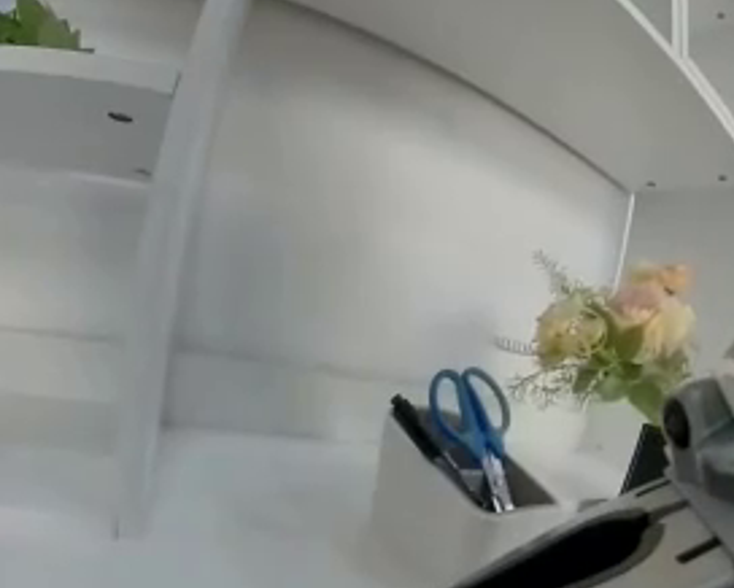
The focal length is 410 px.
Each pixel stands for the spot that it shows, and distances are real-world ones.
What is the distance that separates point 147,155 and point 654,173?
71.8cm

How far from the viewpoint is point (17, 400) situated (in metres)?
0.33

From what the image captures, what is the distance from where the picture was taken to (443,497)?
0.22m

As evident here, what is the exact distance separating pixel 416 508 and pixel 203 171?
0.40 metres

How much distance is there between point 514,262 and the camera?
1.998 feet

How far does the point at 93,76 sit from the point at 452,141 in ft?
1.52

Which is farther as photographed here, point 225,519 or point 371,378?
point 371,378

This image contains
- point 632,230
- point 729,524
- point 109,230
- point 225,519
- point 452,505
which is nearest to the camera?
point 729,524

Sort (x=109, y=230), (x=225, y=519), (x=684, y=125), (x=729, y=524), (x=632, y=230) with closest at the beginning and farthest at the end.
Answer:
(x=729, y=524)
(x=225, y=519)
(x=109, y=230)
(x=684, y=125)
(x=632, y=230)

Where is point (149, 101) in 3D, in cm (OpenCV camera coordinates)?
(-11.5, -11.0, 20.9)

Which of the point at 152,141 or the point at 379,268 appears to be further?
the point at 379,268

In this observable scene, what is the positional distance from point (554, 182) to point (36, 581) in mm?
759

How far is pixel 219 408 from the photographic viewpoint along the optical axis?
0.42m

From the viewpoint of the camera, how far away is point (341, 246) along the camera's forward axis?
50.1cm

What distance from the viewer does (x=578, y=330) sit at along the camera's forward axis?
342 mm

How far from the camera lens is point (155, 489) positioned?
0.25 m

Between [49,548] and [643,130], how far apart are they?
75.9cm

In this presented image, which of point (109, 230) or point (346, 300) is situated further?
point (346, 300)

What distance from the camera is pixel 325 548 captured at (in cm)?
22.9

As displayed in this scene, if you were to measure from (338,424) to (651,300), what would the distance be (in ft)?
1.23

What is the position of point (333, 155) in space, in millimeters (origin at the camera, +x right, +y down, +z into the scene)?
(-40, -167, 497)

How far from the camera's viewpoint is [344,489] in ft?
1.10

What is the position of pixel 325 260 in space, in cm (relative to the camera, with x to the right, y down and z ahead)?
(-4.9, -4.1, 49.2)
